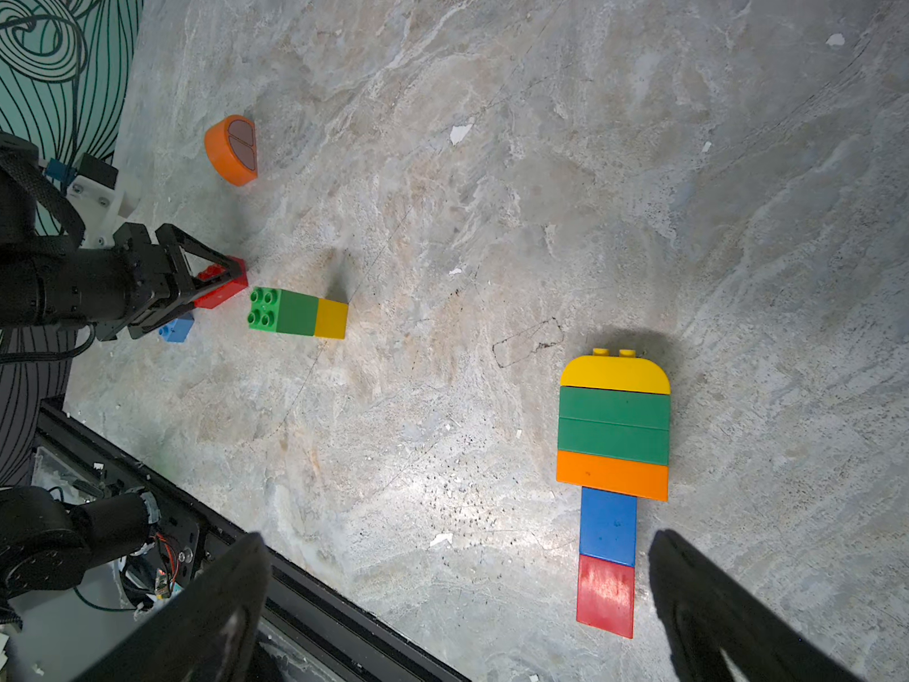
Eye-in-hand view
checking depth order, the green brick seen at (633,444) or the orange round-topped brick seen at (232,136) nearer the camera?
Answer: the green brick
How wide is the blue brick seen at (607,527), for grasping purposes? Answer in cm. Roughly is fine. Don't use digits.
Answer: three centimetres
